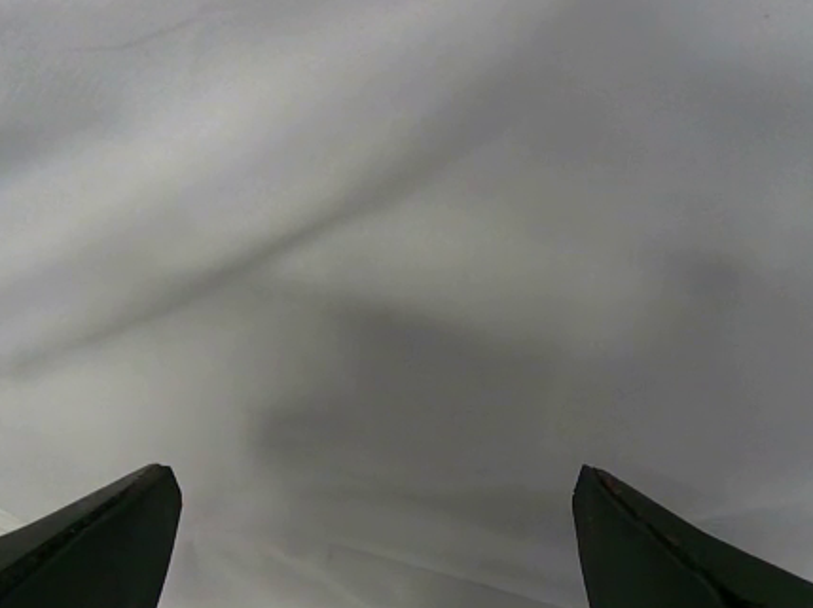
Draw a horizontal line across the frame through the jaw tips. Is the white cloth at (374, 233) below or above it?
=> Above
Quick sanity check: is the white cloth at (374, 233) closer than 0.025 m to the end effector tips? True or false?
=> False
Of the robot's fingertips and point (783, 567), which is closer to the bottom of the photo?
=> Point (783, 567)
